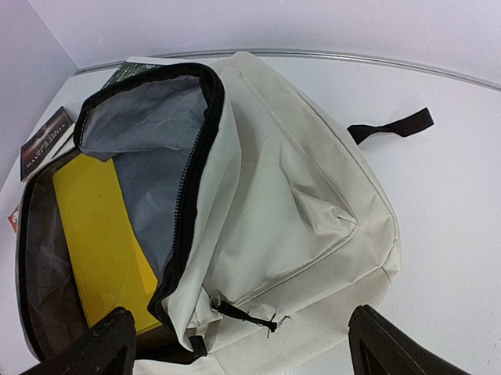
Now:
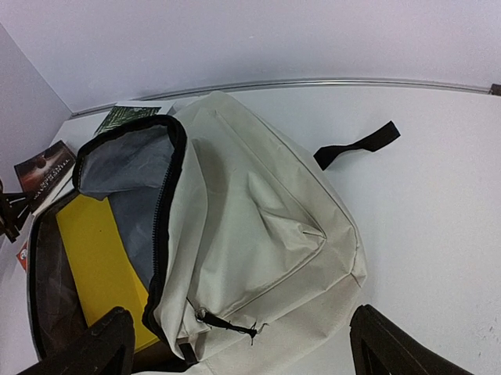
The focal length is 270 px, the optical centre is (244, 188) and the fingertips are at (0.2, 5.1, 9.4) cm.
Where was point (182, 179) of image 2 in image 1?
[218, 141]
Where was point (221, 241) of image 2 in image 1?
[247, 220]
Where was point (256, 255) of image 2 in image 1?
[282, 237]
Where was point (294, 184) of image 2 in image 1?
[327, 162]
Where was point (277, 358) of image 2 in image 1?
[294, 353]
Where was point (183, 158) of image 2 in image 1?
[221, 115]
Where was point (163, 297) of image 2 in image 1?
[179, 284]
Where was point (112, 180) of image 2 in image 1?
[121, 139]
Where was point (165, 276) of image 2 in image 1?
[187, 260]
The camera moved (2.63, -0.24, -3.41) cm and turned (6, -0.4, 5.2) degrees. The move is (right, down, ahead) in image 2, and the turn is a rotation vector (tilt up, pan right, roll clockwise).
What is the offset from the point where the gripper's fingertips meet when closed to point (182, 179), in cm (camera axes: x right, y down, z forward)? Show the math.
Match in image 1: (218, 141)
Lens distortion: small
Without the rotation = (218, 141) rotated by (-6, 0.4, -5.2) degrees = (217, 172)
Shift in x = 217 − 182 = 35 px
Pixels from centre = 217 − 244 = -27 px
Depth = (focal length × move right − pixels from centre × move ahead) / shift = (270 × 2.63 − (-27) × (-3.41)) / 35 = (710.1 − 92.07) / 35 = 618.03 / 35 = 17.7 cm
Right of the camera = (x − centre x) × depth / focal length = (182 − 244) × 17.7 / 270 = -4.1 cm
Down from the camera = (y − centre y) × depth / focal length = (179 − 188) × 17.7 / 270 = -0.6 cm
From the fingertips = (right, down, depth) − fingertips = (-4.1, -0.6, 17.7) − (0.2, 5.1, 9.4) = (-4.3, -5.7, 8.3) cm
Between the fingers? no
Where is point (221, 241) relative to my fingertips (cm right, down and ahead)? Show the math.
Match in image 1: (247, 220)
Lens distortion: small
Without the rotation = (247, 220) rotated by (-6, 0.4, -5.2) degrees = (253, 249)
Shift in x = 253 − 221 = 32 px
Pixels from centre = 253 − 244 = 9 px
Depth = (focal length × move right − pixels from centre × move ahead) / shift = (270 × 2.63 − 9 × (-3.41)) / 32 = (710.1 − (-30.69)) / 32 = 740.79 / 32 = 23.1 cm
Right of the camera = (x − centre x) × depth / focal length = (221 − 244) × 23.1 / 270 = -2.0 cm
Down from the camera = (y − centre y) × depth / focal length = (241 − 188) × 23.1 / 270 = 4.5 cm
From the fingertips = (right, down, depth) − fingertips = (-2.0, 4.5, 23.1) − (0.2, 5.1, 9.4) = (-2.2, -0.6, 13.7) cm
Between the fingers? no
